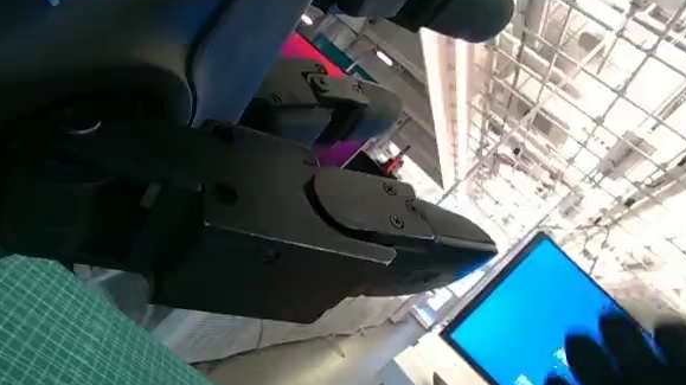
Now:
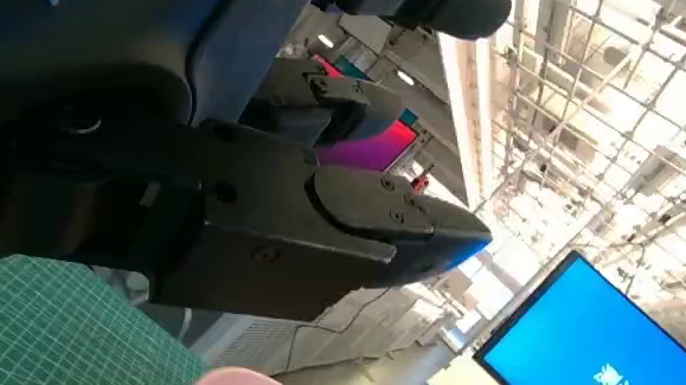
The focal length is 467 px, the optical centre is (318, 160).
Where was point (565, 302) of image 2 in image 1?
[531, 282]
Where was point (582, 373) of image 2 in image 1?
[542, 350]
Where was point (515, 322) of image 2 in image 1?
[483, 301]
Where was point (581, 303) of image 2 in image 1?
[545, 283]
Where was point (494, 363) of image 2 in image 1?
[460, 340]
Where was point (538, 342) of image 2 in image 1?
[503, 321]
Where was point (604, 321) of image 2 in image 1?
[567, 300]
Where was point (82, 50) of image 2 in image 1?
on the gripper
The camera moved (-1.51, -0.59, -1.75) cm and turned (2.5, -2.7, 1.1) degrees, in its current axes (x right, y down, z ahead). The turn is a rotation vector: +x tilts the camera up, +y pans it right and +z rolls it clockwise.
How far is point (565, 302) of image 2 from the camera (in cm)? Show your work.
In image 1: (531, 282)
Lens distortion: small
With the camera's turn undone = (531, 282) rotated by (-2.5, 2.7, -1.1) degrees = (564, 303)
Shift in x = 564 - 565 = -1 px, too small to triangulate
Estimated depth ≈ 103.1 cm
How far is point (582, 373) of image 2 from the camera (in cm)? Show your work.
In image 1: (542, 350)
Lens distortion: small
With the camera's turn undone = (542, 350) rotated by (-2.5, 2.7, -1.1) degrees = (578, 374)
Shift in x = 578 - 582 = -4 px, too small to triangulate
Estimated depth ≈ 100.5 cm
